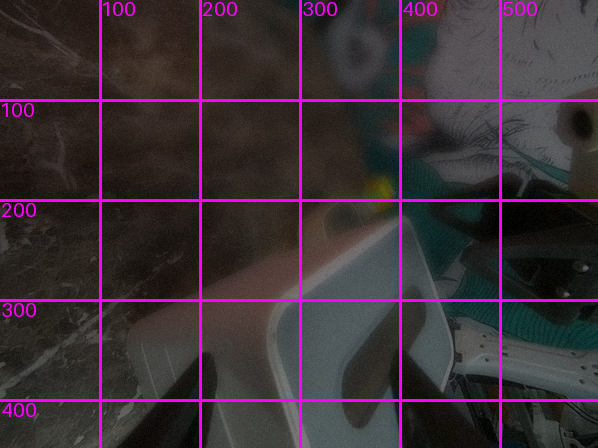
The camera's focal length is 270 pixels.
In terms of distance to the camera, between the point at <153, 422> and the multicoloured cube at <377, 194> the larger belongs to the multicoloured cube at <377, 194>.
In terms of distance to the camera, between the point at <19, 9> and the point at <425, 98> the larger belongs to the point at <425, 98>.
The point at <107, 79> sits 318 millimetres from the camera.
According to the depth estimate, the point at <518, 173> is 579 millimetres from the camera.
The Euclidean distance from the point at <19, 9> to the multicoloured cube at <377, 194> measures 618 millimetres.
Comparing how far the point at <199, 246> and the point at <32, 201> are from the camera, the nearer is the point at <32, 201>.
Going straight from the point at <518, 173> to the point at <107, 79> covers 758 millimetres.
